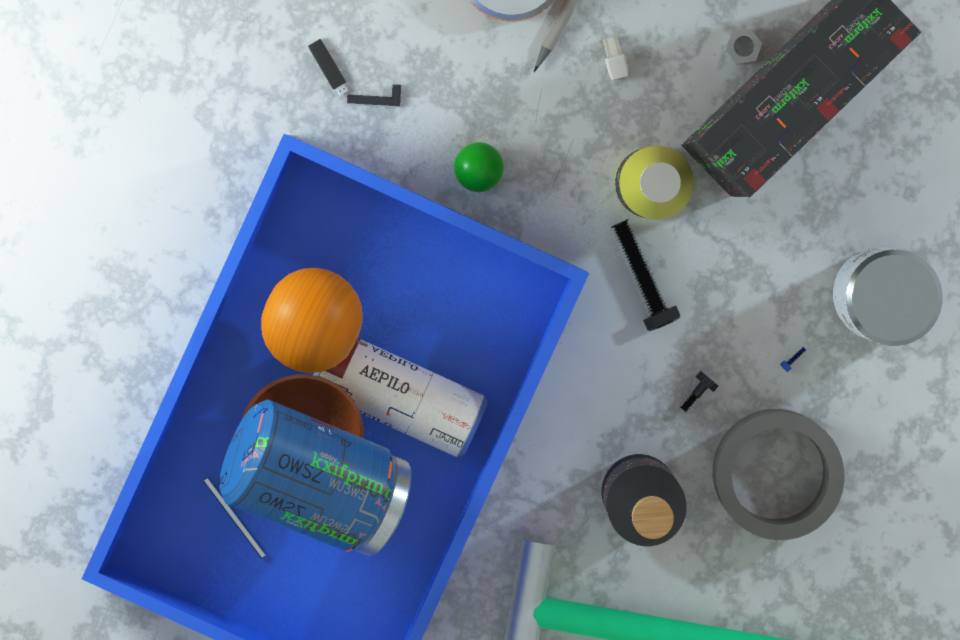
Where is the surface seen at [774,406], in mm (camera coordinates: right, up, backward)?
(235, -69, -2824)

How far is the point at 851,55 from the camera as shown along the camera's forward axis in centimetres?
260.5

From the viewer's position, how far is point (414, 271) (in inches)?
110.89

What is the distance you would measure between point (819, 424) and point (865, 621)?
6.37 inches

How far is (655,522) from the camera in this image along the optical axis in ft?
8.52

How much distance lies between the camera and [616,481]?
269.3cm

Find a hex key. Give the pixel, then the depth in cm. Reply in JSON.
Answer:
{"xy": [378, 99], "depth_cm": 280.8}

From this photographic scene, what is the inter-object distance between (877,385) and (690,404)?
0.15 m

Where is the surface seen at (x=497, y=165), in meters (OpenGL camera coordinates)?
(0.014, 0.121, -2.783)

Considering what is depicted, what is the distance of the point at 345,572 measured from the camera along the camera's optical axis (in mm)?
2826

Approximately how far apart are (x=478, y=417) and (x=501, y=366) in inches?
2.54

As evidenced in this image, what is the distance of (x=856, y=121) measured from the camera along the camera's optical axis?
110.83 inches

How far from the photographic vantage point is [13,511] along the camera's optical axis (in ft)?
9.27

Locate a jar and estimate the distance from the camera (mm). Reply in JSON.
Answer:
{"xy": [315, 479], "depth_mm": 2676}

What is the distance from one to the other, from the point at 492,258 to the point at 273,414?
0.809ft

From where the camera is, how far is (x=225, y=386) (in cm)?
282.0
